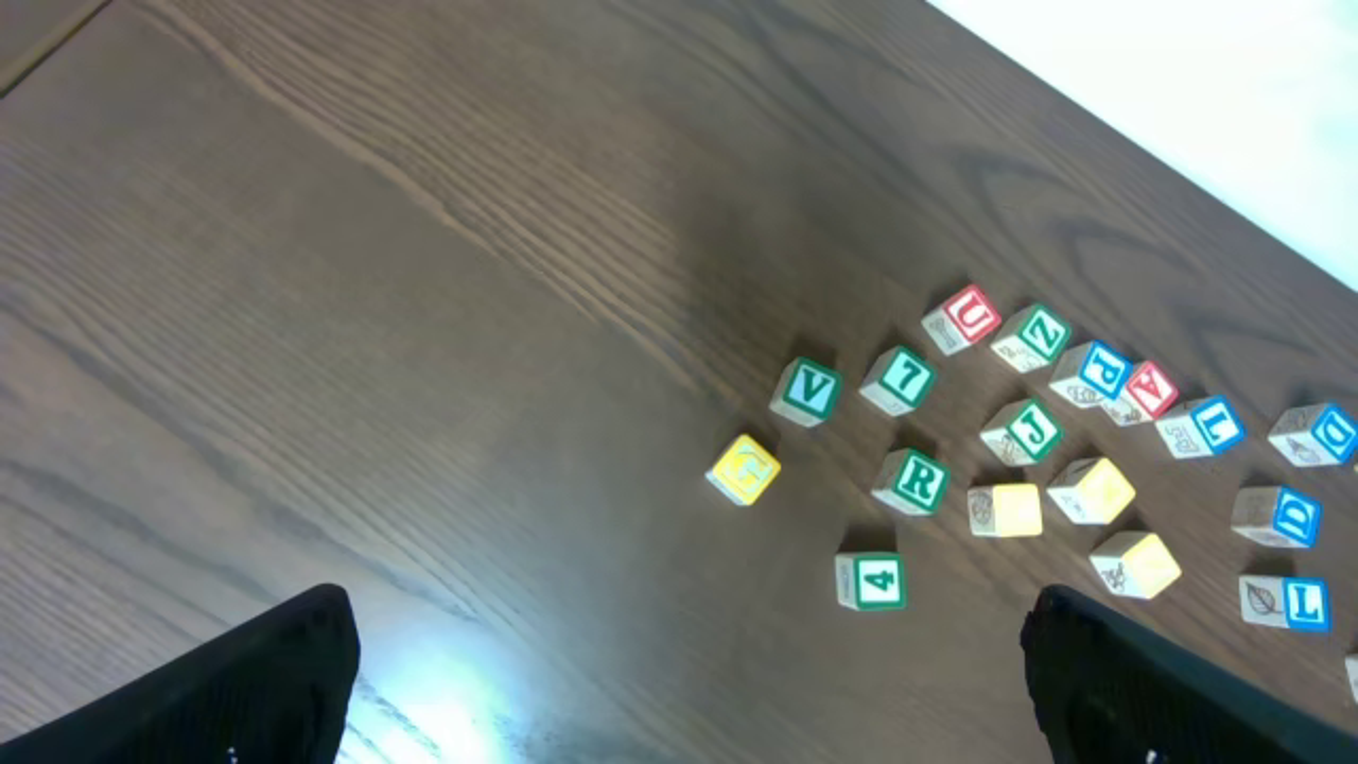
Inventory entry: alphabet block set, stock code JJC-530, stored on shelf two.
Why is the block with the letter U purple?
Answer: The face with the letter U is red and white, not purple.
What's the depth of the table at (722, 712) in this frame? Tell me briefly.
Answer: The camera is 15.6 inches from the table at (722, 712).
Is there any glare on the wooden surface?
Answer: Yes, a bright reflection shows on the wood near the bottom, left of centre.
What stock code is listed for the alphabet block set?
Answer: The stock code listed is JJC-530.
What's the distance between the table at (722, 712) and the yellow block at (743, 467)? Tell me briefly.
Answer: About 5.6 inches.
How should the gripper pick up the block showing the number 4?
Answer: Grip it gently by two opposite sides.
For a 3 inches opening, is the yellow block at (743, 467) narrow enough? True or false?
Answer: true
